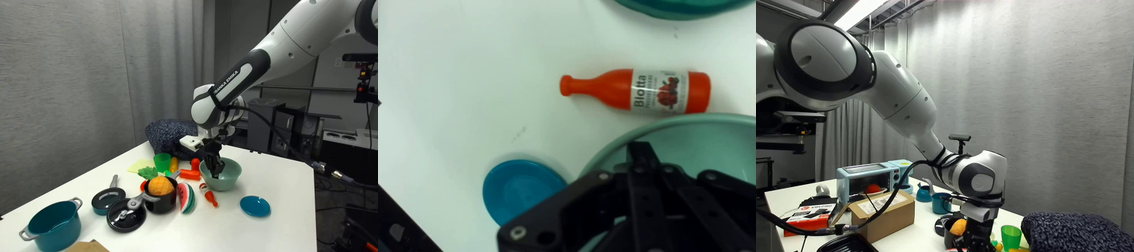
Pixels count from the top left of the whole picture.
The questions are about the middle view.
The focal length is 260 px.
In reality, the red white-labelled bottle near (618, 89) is 0.032 m wide.
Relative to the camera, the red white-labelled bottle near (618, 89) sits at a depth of 0.190 m.
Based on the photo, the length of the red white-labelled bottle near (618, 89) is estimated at 0.107 m.
